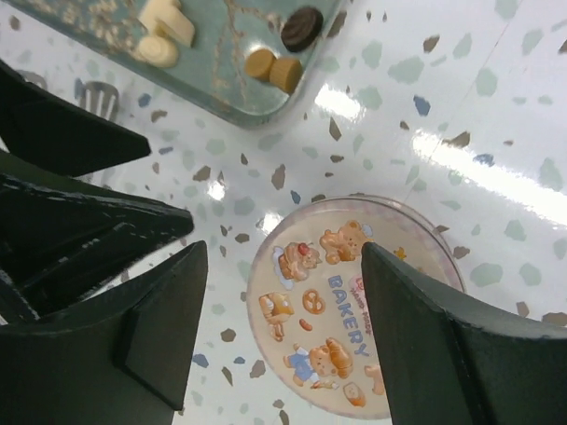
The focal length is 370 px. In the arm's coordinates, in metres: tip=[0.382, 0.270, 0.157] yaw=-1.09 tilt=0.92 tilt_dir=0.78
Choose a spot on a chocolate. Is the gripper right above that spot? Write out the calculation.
Chocolate: at (303, 26)
Spot straight below the gripper: (328, 236)
Offset right in the picture ~ -0.031 m
Offset up in the picture ~ 0.149 m
Picture right, in the arm's axes = (cos(yaw), sin(yaw)) = (cos(-1.09), sin(-1.09)) = (0.462, -0.887)
Picture up, in the arm's axes = (-sin(yaw), cos(yaw)) = (0.887, 0.462)
Move = offset right * picture right + offset up * picture up = -0.031 * (0.462, -0.887) + 0.149 * (0.887, 0.462) = (0.118, 0.096) m
Target = tip + move = (0.382, 0.270) + (0.118, 0.096) = (0.500, 0.366) m
Distance to move = sqrt(0.118**2 + 0.096**2) = 0.152 m
Lined up (within 0.02 m)? 0.152 >= 0.02, so no
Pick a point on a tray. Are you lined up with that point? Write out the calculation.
Tray: at (237, 20)
Spot straight below the gripper: (328, 236)
Offset right in the picture ~ -0.092 m
Offset up in the picture ~ 0.170 m
Picture right, in the arm's axes = (cos(yaw), sin(yaw)) = (cos(-1.09), sin(-1.09)) = (0.462, -0.887)
Picture up, in the arm's axes = (-sin(yaw), cos(yaw)) = (0.887, 0.462)
Move = offset right * picture right + offset up * picture up = -0.092 * (0.462, -0.887) + 0.170 * (0.887, 0.462) = (0.108, 0.160) m
Target = tip + move = (0.382, 0.270) + (0.108, 0.160) = (0.490, 0.430) m
Distance to move = sqrt(0.108**2 + 0.160**2) = 0.193 m
Lined up (within 0.02 m)? 0.193 >= 0.02, so no
